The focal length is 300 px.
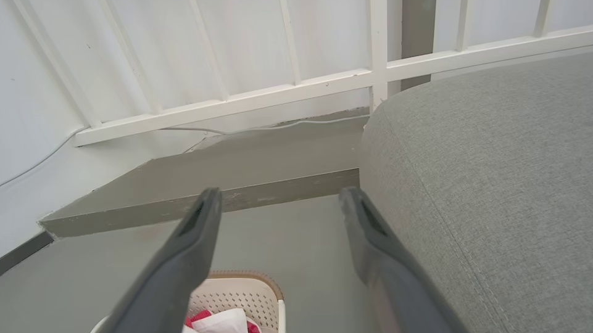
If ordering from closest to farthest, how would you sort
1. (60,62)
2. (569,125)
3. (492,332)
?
(492,332)
(569,125)
(60,62)

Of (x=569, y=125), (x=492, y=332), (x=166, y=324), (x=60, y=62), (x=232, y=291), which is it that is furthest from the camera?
(x=60, y=62)

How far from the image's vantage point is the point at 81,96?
2.488 feet

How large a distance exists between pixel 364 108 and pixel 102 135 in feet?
2.609

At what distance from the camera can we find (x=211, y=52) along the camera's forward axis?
0.705 m

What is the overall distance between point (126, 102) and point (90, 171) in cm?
23.9

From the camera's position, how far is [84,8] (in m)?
0.737

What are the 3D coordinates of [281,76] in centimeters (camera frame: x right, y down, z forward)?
(-4.7, -29.8, 99.9)

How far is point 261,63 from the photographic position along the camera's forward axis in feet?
3.196

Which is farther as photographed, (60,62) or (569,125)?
(60,62)

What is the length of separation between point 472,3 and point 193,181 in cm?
80.9

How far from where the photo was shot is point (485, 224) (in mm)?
257

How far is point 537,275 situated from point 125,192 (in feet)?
3.032

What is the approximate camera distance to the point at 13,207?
2.442 feet

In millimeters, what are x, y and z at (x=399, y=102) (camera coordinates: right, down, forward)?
(153, -96, 462)

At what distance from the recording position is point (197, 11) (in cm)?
66.1

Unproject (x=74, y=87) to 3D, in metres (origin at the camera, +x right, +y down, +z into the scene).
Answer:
(-0.581, -0.208, 0.743)

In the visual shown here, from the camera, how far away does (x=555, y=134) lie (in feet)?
0.979

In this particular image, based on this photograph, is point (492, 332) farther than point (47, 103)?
No

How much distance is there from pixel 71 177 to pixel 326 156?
29.45 inches

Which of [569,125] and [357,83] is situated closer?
[569,125]

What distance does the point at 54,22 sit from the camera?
0.696m

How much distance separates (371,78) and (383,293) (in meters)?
0.760
